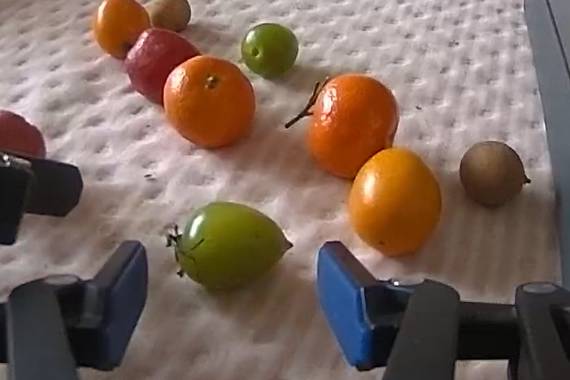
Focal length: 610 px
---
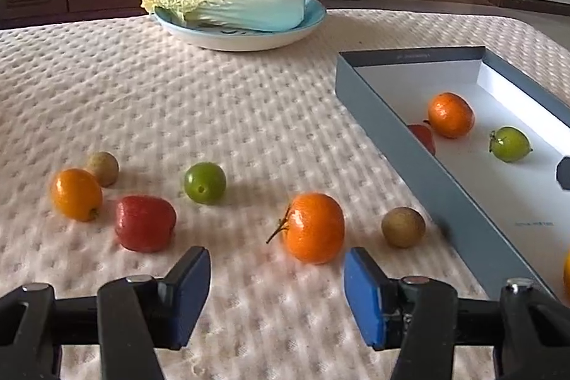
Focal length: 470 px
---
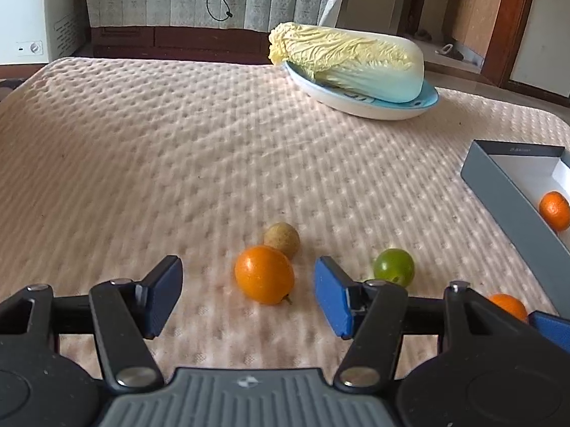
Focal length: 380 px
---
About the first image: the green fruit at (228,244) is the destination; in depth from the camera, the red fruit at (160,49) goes closer
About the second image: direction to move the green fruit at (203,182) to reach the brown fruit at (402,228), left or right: right
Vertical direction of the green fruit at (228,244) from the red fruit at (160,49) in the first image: down
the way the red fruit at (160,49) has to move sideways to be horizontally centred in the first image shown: right.
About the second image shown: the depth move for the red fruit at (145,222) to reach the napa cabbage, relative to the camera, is farther
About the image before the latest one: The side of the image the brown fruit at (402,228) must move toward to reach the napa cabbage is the left.
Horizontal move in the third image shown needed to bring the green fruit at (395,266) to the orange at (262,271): left.
